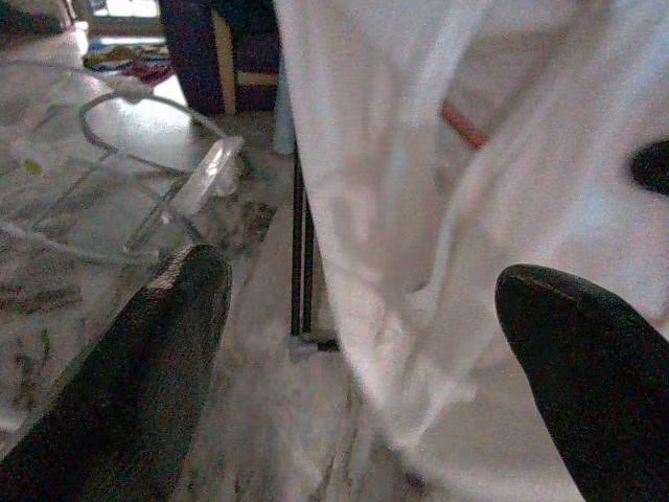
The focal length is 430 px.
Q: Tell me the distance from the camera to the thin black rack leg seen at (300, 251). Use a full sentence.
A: From where the picture was taken, the thin black rack leg seen at (300, 251) is about 76.7 centimetres away.
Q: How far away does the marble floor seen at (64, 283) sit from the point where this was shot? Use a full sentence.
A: The camera sees the marble floor seen at (64, 283) at a depth of 92.5 centimetres.
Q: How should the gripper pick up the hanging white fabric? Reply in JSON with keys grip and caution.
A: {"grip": "pinch a fold gently between the fingers", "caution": "lift slowly so it doesn't snag or drag on the floor"}
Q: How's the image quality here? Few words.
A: Grainy and a bit soft
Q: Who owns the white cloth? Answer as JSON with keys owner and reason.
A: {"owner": null, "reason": "can't tell ownership from a photo"}
